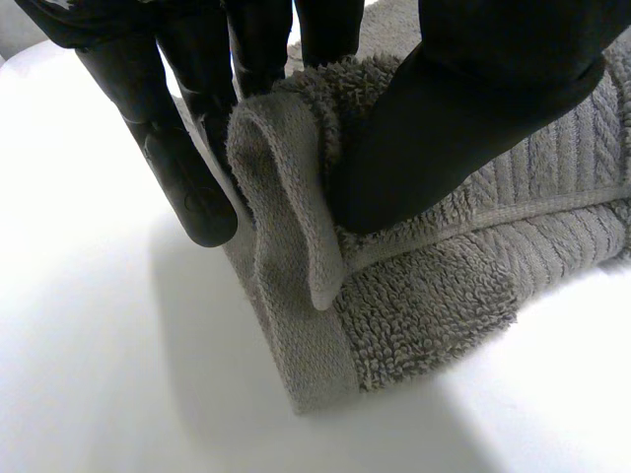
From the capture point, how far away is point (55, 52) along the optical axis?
509 mm

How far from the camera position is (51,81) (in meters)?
0.417

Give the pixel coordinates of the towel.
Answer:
(423, 295)

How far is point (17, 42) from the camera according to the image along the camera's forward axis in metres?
0.567

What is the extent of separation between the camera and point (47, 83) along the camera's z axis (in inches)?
16.36
